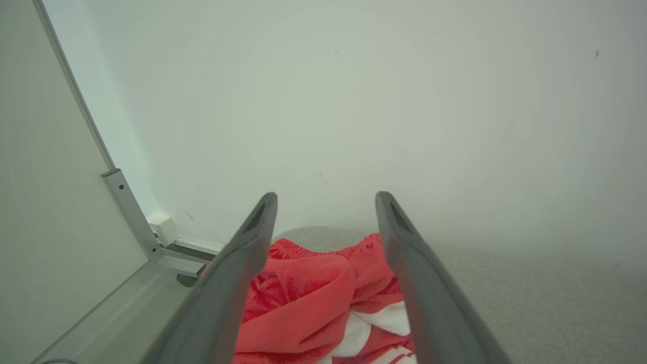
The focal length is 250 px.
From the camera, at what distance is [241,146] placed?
0.544 meters

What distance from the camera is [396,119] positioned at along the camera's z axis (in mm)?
417

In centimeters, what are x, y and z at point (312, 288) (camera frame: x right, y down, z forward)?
(-0.7, 6.2, 15.9)

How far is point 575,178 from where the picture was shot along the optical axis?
1.171 feet

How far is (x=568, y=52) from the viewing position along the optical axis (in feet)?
0.994

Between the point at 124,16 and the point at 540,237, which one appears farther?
the point at 124,16

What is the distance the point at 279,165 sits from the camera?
535 millimetres

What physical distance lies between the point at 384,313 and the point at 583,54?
423mm

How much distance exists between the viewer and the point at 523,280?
0.969ft

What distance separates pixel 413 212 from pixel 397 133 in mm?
158

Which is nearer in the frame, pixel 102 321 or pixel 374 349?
pixel 374 349

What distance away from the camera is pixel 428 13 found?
0.342 metres

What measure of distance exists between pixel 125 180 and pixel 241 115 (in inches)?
16.00

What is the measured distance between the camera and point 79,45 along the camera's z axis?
501 mm

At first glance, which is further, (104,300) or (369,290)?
(104,300)

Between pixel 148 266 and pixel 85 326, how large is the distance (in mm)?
207

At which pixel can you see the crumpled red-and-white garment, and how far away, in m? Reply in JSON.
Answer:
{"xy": [303, 298], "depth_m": 0.150}

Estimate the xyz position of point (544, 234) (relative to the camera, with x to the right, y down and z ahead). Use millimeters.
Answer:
(384, 71, 406)
